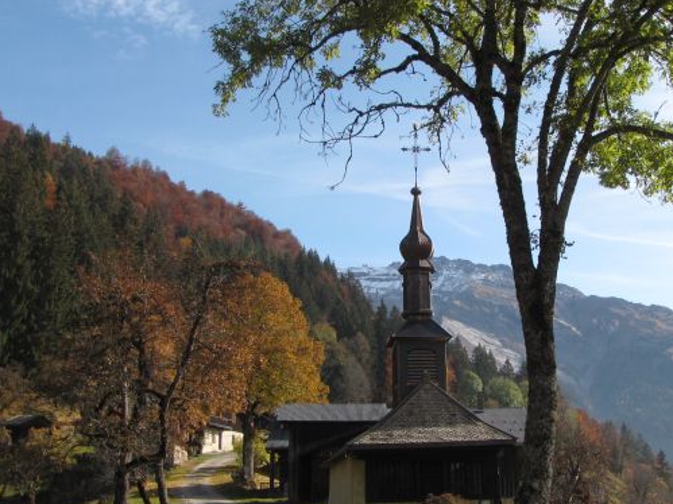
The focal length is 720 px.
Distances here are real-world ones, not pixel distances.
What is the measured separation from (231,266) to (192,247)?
1.53 meters

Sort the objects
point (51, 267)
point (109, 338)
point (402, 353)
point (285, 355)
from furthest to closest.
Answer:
1. point (51, 267)
2. point (285, 355)
3. point (402, 353)
4. point (109, 338)

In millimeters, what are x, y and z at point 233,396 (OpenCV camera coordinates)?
(-3733, 5349, 26564)

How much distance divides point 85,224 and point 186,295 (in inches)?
2446

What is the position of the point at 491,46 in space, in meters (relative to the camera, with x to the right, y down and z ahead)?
(3.07, -4.04, 14.22)

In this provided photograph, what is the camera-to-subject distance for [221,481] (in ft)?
169

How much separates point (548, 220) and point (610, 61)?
3163 millimetres

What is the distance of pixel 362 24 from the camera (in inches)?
537

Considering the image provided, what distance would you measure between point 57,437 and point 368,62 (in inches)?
1086

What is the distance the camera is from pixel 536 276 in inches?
520

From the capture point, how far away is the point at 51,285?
72.4m

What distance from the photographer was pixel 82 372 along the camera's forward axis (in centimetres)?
2239

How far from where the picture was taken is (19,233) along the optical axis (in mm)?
72676

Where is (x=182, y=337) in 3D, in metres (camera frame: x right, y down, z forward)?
(-5.08, 2.88, 24.34)

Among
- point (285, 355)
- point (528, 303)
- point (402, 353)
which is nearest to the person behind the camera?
point (528, 303)

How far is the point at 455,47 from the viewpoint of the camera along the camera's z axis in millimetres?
16504

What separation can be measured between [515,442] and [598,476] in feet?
91.2

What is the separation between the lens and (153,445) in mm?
24040

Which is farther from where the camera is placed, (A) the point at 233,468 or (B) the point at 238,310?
(A) the point at 233,468

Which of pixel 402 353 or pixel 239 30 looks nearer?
pixel 239 30

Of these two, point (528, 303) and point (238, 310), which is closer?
point (528, 303)

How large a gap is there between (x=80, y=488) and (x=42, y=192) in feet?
153

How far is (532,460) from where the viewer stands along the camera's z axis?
12.4 meters
